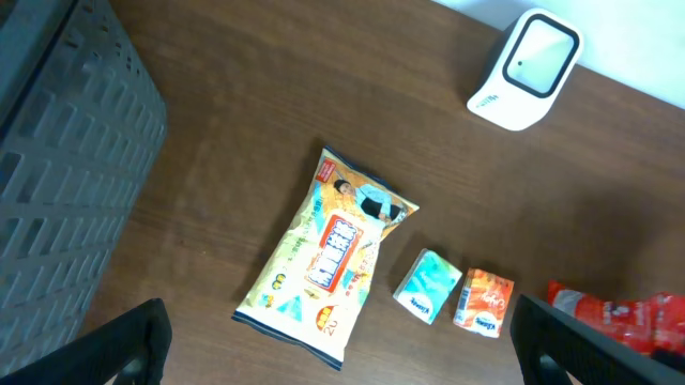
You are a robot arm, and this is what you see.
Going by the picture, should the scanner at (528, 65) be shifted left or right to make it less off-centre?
left
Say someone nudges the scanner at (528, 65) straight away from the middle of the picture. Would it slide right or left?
right
